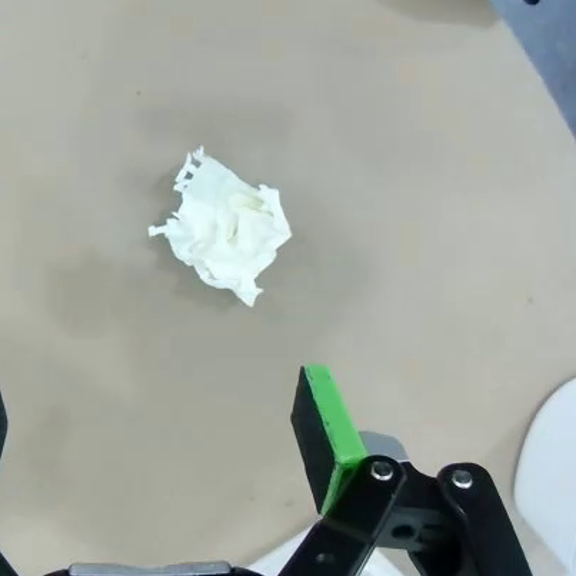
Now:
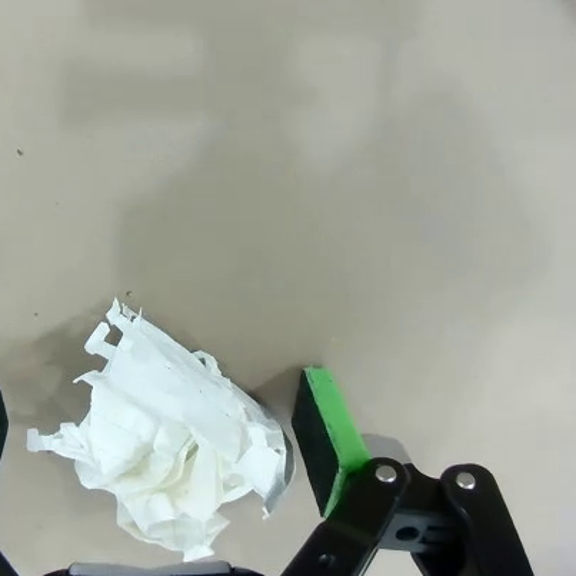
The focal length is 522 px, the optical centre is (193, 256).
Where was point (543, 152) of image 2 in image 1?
[378, 63]
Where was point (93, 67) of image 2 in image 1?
[171, 53]
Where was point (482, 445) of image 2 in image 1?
[403, 233]
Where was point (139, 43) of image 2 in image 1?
[189, 41]
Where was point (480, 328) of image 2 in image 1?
[372, 154]
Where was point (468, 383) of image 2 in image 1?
[377, 188]
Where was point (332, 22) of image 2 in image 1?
[267, 24]
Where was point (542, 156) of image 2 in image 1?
[377, 65]
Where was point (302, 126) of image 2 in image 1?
[261, 67]
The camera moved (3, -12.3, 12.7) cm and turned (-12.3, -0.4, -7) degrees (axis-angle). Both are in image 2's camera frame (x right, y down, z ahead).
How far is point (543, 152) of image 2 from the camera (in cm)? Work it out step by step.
Same point in image 1: (378, 63)
Lens distortion: too large to triangulate
Estimated depth ≈ 11.5 cm
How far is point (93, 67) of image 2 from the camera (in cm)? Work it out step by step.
Same point in image 1: (171, 53)
Lens distortion: too large to triangulate
Estimated depth ≈ 11.3 cm
